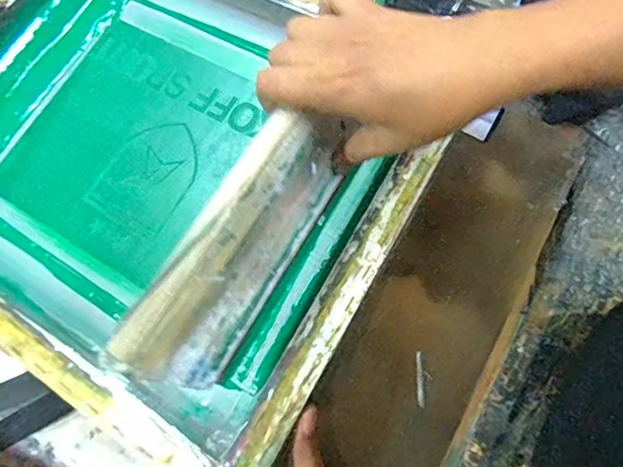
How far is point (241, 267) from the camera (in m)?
0.296
